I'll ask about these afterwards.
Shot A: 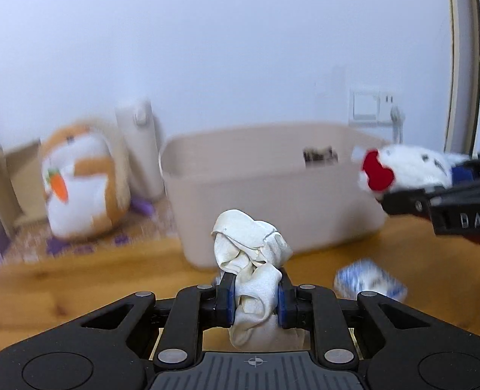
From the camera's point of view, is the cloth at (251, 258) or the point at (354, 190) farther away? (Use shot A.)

The point at (354, 190)

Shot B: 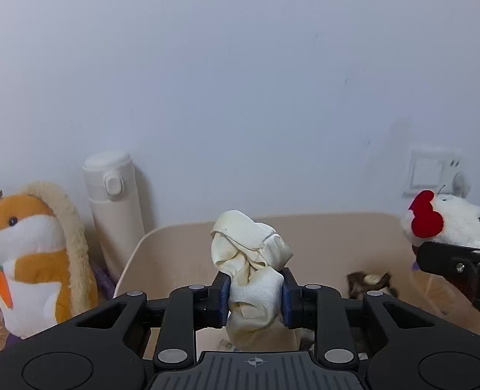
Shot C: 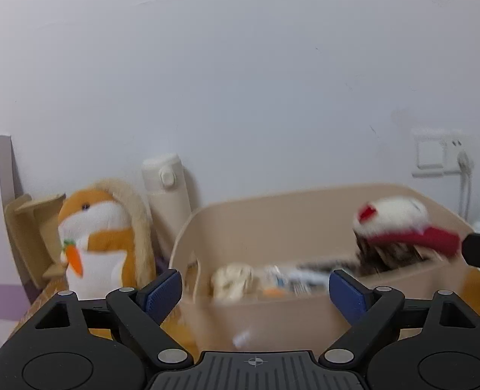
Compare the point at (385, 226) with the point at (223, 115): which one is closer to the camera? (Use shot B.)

The point at (385, 226)

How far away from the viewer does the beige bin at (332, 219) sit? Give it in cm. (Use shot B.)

30.2 centimeters

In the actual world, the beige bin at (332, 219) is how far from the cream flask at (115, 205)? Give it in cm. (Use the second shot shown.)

24.9 centimeters

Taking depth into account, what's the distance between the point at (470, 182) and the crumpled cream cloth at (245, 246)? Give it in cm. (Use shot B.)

57.1 centimeters

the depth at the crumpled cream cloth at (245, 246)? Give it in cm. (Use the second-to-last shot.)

13.5 centimeters

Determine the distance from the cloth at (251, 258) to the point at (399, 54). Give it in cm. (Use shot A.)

68.5 centimeters

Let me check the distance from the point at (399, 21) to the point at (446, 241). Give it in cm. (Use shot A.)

54.7 centimeters

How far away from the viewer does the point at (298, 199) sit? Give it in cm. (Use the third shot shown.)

37.4 centimeters

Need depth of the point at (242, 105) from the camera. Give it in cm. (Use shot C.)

43.5 centimeters

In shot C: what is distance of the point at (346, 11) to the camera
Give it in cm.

38.1 centimeters

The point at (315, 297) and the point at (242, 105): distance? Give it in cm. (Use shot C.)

33.6 centimeters

